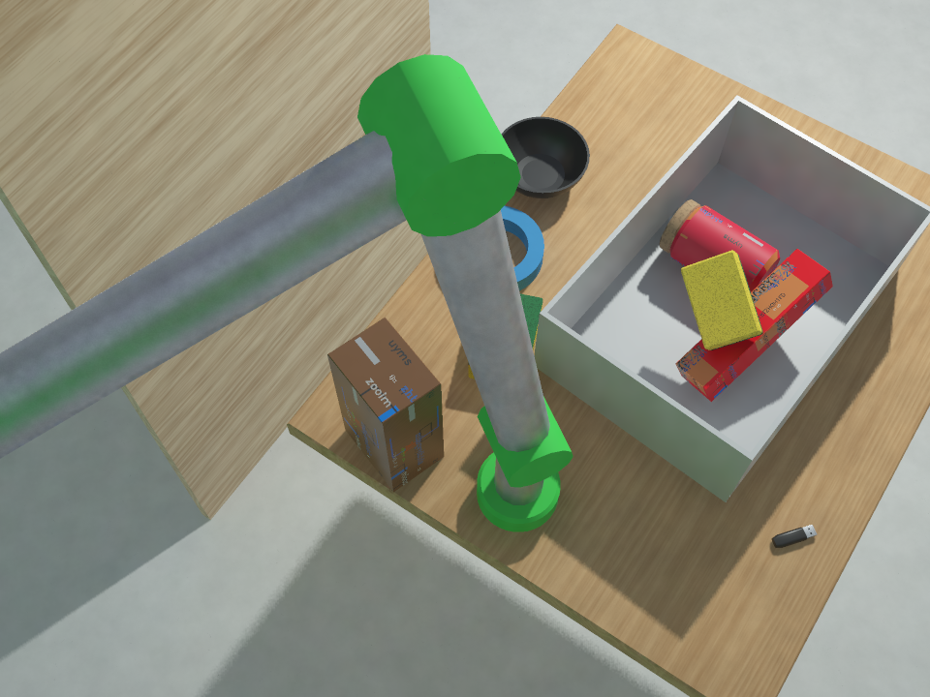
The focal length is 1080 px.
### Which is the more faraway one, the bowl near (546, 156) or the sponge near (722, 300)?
the bowl

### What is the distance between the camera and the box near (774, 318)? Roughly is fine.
1.2 m

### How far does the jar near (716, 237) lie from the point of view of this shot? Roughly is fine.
1.2 m

